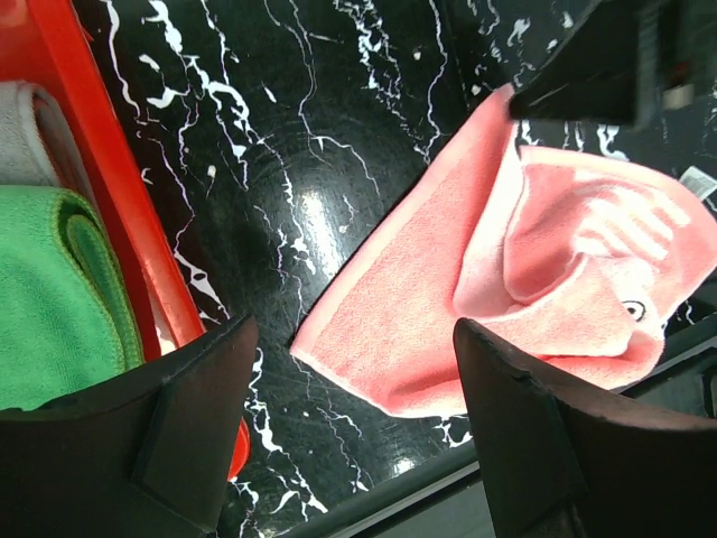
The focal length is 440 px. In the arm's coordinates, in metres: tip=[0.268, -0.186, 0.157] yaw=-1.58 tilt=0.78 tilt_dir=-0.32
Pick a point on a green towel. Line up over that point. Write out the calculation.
Green towel: pixel (68, 330)
Where the gripper would land: (291, 272)
Error right in the picture ≈ -0.119 m
Error up in the picture ≈ -0.020 m
Picture right, in the arm's axes = (cos(yaw), sin(yaw)) = (cos(-1.58), sin(-1.58)) = (-0.009, -1.000)
Picture up, in the arm's axes = (-sin(yaw), cos(yaw)) = (1.000, -0.009)
Move = error right × picture right + error up × picture up = -0.119 × (-0.009, -1.000) + (-0.020) × (1.000, -0.009) = (-0.019, 0.119) m
Goal = tip + move = (0.268, -0.186) + (-0.019, 0.119) = (0.249, -0.067) m
Length of the move = √((-0.019)² + 0.119²) = 0.121 m
Lined up before the move (within 0.02 m)? 0.121 ≥ 0.02, so no
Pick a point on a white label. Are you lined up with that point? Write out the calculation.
White label: pixel (696, 179)
Where the gripper would land: (291, 272)
Error right in the picture ≈ 0.349 m
Error up in the picture ≈ 0.072 m
Picture right, in the arm's axes = (cos(yaw), sin(yaw)) = (cos(-1.58), sin(-1.58)) = (-0.009, -1.000)
Picture up, in the arm's axes = (-sin(yaw), cos(yaw)) = (1.000, -0.009)
Move = error right × picture right + error up × picture up = 0.349 × (-0.009, -1.000) + 0.072 × (1.000, -0.009) = (0.069, -0.350) m
Goal = tip + move = (0.268, -0.186) + (0.069, -0.350) = (0.337, -0.536) m
Length of the move = √(0.069² + (-0.350)²) = 0.357 m
Lined up (within 0.02 m)? 0.357 ≥ 0.02, so no
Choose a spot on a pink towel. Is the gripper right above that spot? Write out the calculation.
Pink towel: pixel (571, 251)
Where the gripper would land: (291, 272)
Error right in the picture ≈ 0.197 m
Error up in the picture ≈ 0.014 m
Picture right, in the arm's axes = (cos(yaw), sin(yaw)) = (cos(-1.58), sin(-1.58)) = (-0.009, -1.000)
Picture up, in the arm's axes = (-sin(yaw), cos(yaw)) = (1.000, -0.009)
Move = error right × picture right + error up × picture up = 0.197 × (-0.009, -1.000) + 0.014 × (1.000, -0.009) = (0.012, -0.197) m
Goal = tip + move = (0.268, -0.186) + (0.012, -0.197) = (0.280, -0.383) m
Length of the move = √(0.012² + (-0.197)²) = 0.197 m
Lined up (within 0.02 m)? 0.197 ≥ 0.02, so no
